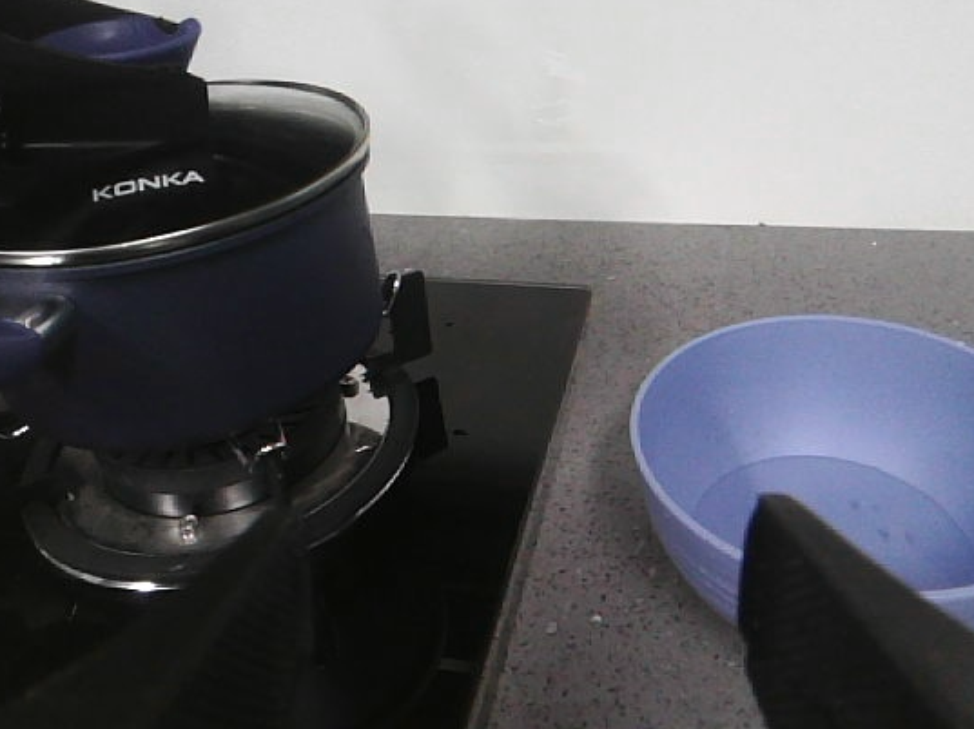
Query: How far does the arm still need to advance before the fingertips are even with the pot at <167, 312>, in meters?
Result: 0.184 m
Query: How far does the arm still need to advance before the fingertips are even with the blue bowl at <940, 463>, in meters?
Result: 0.212 m
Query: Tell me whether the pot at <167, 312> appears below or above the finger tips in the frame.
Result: Above
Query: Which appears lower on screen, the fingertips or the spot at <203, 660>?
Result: The spot at <203, 660>
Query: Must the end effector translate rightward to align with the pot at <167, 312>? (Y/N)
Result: N
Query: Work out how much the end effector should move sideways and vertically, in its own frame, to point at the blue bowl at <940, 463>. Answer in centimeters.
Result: Right by 16.4 cm, then down by 10.6 cm
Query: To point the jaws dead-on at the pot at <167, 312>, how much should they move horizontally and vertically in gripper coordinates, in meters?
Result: Left by 0.121 m, then down by 0.031 m
